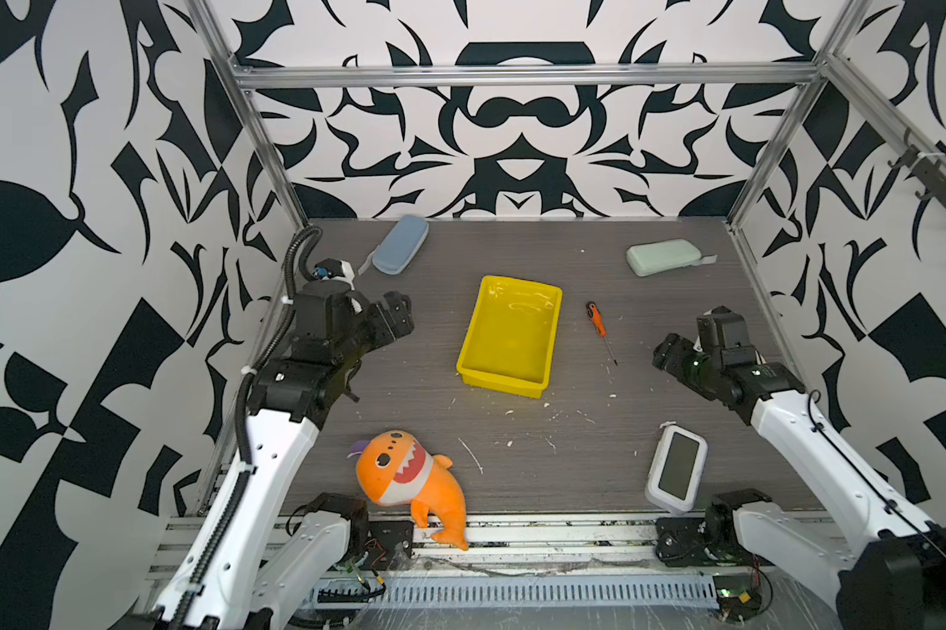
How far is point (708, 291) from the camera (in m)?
1.125
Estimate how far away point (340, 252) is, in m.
1.175
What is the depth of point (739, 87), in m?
0.995
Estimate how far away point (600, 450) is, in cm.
85.8
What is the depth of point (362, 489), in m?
0.752
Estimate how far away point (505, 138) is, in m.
1.095
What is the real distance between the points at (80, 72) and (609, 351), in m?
0.987
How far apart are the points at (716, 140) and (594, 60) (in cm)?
37.1
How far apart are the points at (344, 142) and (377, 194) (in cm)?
16.3
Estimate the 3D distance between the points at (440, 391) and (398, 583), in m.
0.326
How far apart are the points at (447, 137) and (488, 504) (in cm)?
78.8
